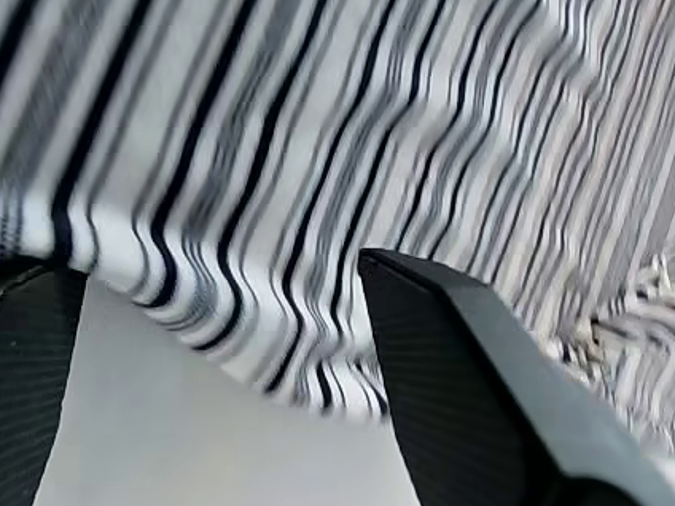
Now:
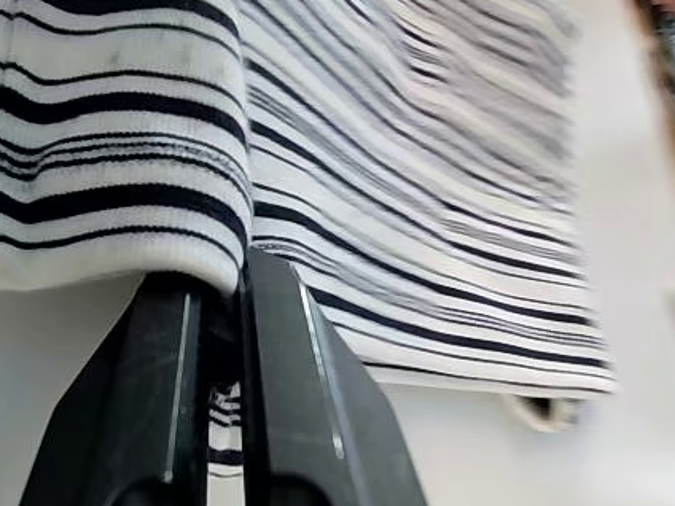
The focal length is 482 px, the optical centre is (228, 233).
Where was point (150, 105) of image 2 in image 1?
moved
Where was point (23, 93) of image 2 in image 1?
moved
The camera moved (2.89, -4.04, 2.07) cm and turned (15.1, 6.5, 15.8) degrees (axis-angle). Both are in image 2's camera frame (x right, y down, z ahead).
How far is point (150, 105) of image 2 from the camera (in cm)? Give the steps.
Match in image 1: it moved, so can't triangulate
Depth by eye ≈ 8.8 cm
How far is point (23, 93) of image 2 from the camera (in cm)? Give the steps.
Match in image 1: it moved, so can't triangulate
Depth by eye ≈ 9.2 cm
